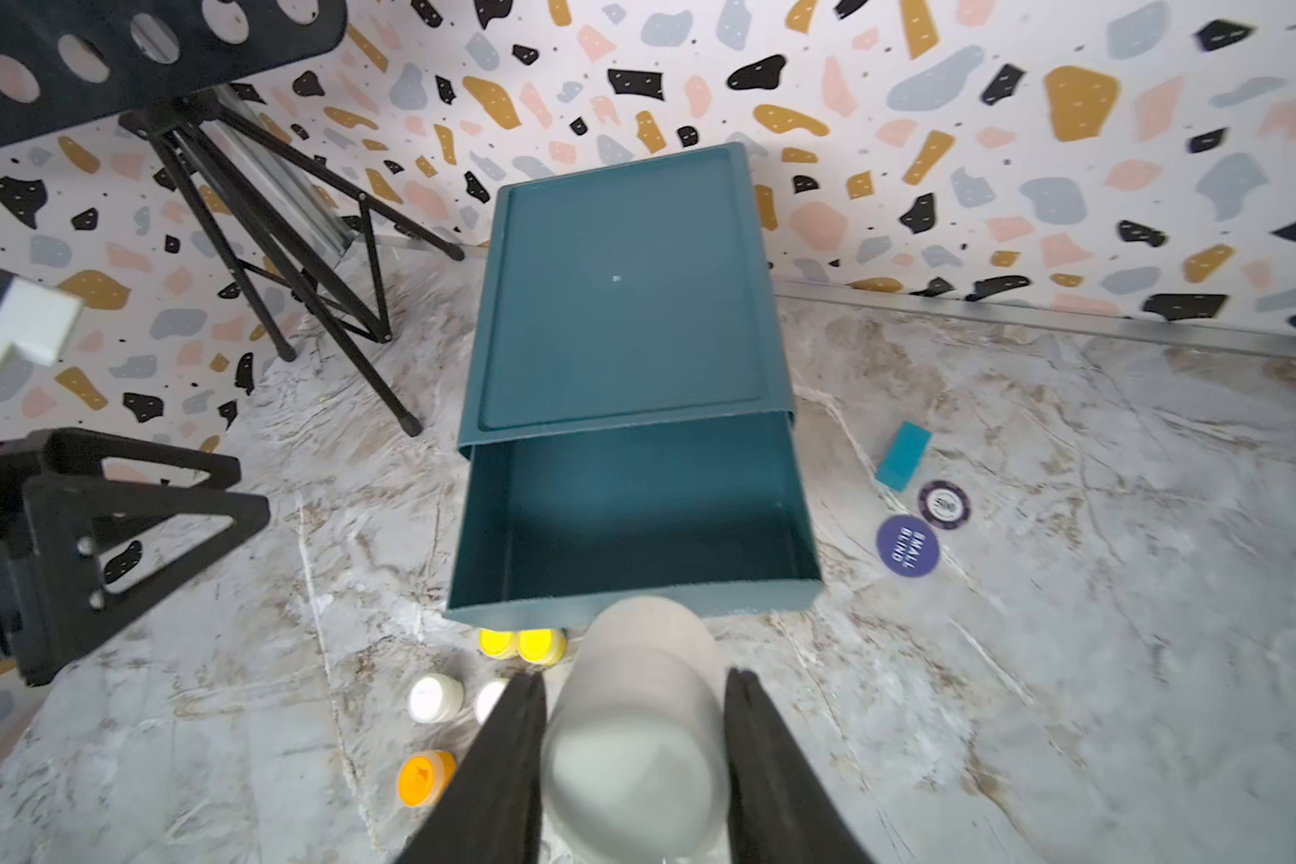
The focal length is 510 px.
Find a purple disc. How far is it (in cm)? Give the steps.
Position in the image: (909, 549)
Edges: (877, 546), (938, 546)
Size in pixels = 938 - 877 = 61 px
Physical size: about 4.8 cm
Distance from the camera = focal length * physical size / size in pixels = 510 * 4.8 / 61 = 40.1 cm
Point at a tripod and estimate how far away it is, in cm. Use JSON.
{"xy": [168, 124], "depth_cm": 37.9}
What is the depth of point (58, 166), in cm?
51.1
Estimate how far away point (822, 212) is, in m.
0.51
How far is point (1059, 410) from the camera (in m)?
0.45
